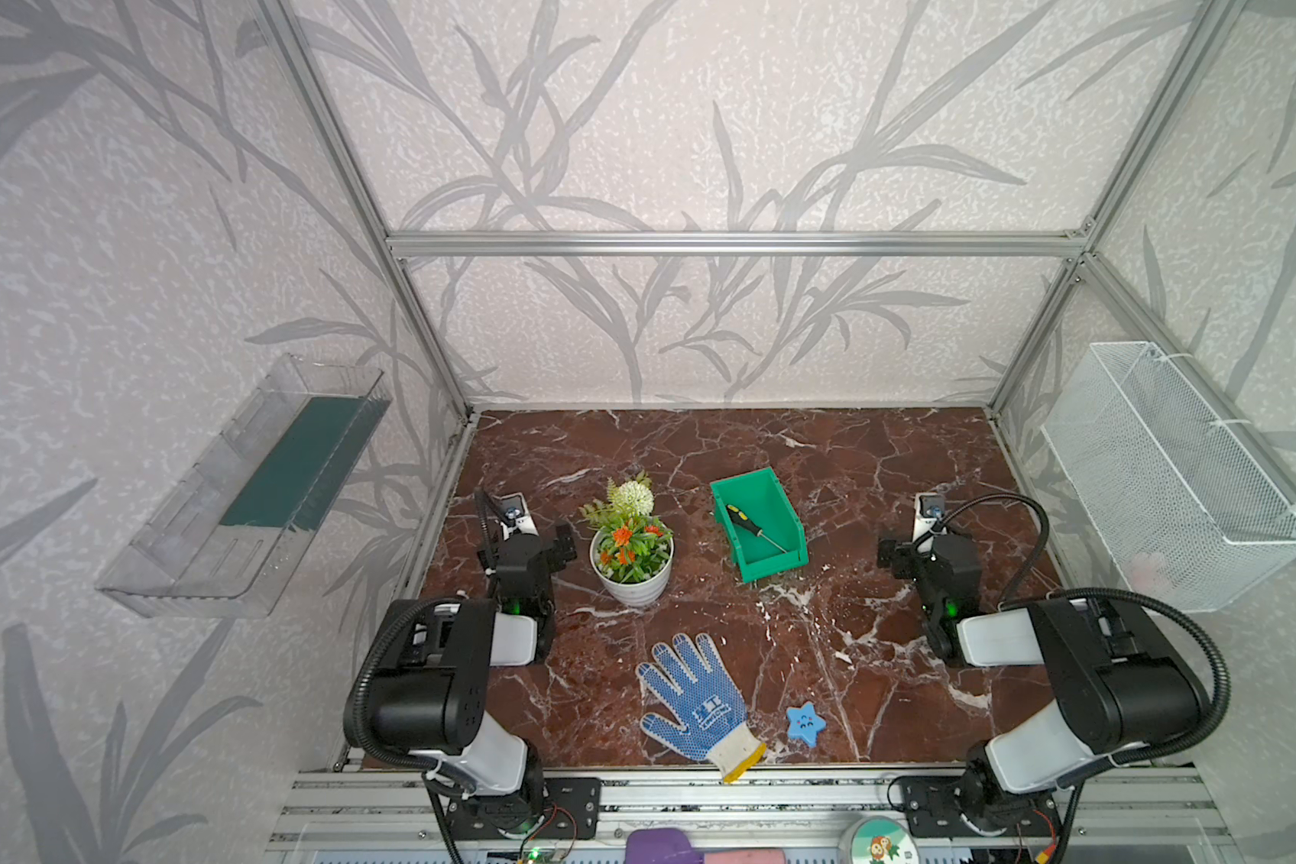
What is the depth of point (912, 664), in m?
0.879
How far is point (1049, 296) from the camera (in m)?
1.052
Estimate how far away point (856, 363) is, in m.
1.206
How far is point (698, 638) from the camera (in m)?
0.901
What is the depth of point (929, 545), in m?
0.756
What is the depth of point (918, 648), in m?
0.899
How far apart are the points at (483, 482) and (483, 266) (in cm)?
40.8
